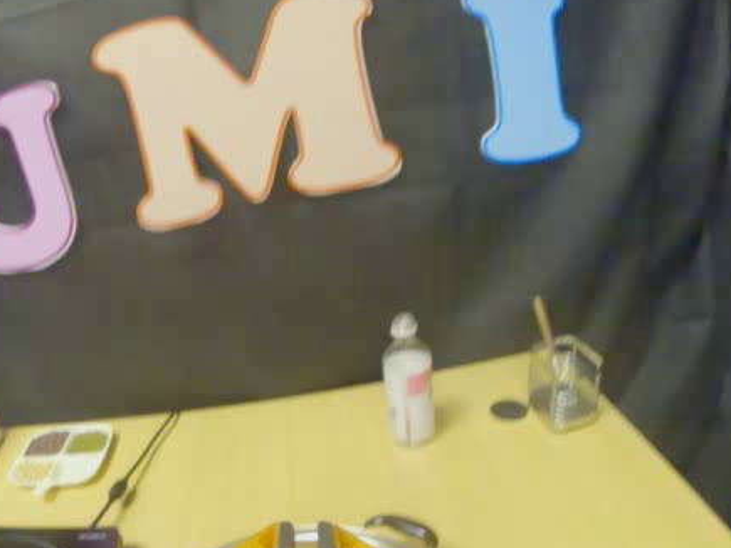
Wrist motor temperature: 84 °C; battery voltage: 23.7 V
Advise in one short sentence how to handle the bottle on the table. Grip it gently around the middle and keep it upright so it doesn't tip or spill.
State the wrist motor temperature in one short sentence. The wrist motor temperature is 84 °C.
Tell me how far it is between the counter at x=585, y=538 and the spot at pixel x=669, y=295. Use meters. 0.597
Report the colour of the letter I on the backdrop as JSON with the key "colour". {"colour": "blue"}
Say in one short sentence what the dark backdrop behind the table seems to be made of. It seems to be made of fabric.
Find out if the counter at x=585, y=538 is farther than 0.3 m from the camera
Reply YES or NO. YES
